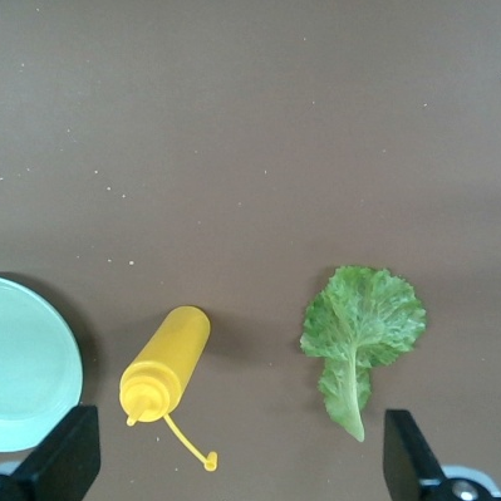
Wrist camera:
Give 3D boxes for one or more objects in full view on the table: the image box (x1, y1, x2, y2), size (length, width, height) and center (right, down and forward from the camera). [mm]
1. yellow squeeze bottle: [119, 306, 217, 471]; [90, 43, 157]; [-48, 100, 431] mm
2. green lettuce leaf: [300, 266, 426, 442]; [148, 106, 37]; [101, 89, 475] mm

